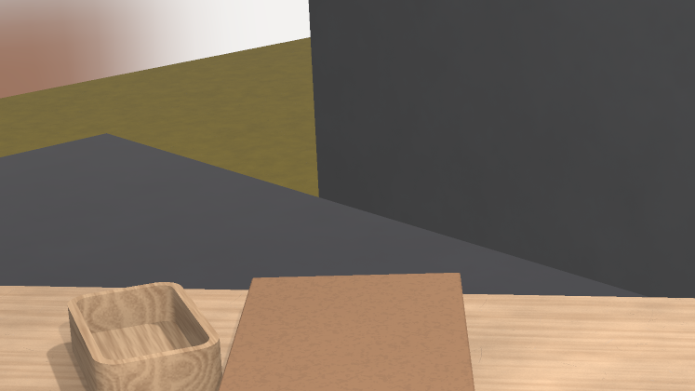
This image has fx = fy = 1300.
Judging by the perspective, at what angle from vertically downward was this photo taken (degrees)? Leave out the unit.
73

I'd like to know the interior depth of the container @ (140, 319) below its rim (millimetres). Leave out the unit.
22

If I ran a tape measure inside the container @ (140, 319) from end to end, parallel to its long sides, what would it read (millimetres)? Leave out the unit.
95

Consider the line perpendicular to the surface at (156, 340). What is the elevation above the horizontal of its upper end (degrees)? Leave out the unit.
90

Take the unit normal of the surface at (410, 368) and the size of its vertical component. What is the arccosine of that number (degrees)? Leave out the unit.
0

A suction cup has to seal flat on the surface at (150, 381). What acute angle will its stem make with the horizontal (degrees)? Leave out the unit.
0

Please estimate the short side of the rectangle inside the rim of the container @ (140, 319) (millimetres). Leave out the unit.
56

